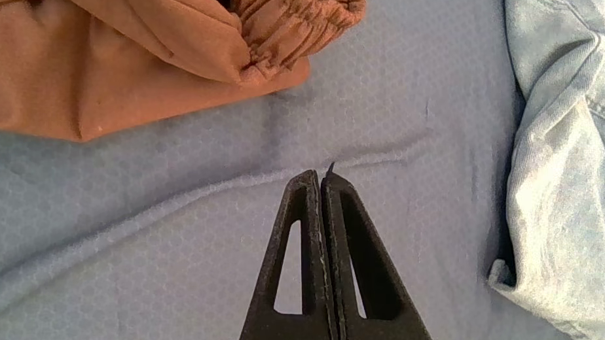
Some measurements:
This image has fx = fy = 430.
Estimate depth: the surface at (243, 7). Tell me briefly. Roughly 7.8 inches from the viewpoint.
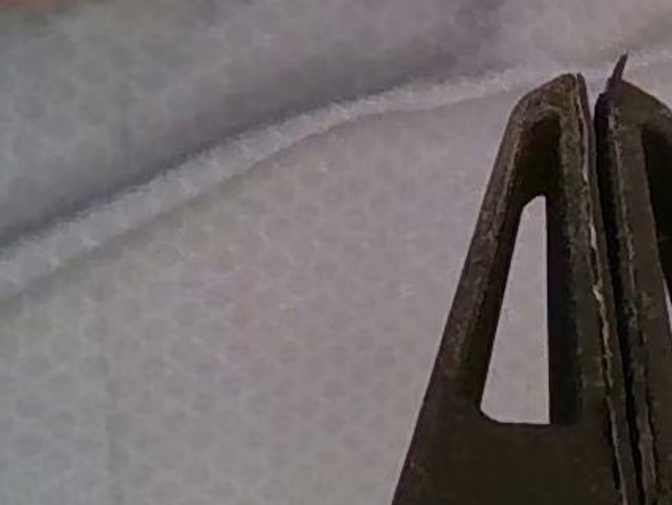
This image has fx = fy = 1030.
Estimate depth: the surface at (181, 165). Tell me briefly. Roughly 9.8 inches from the viewpoint.
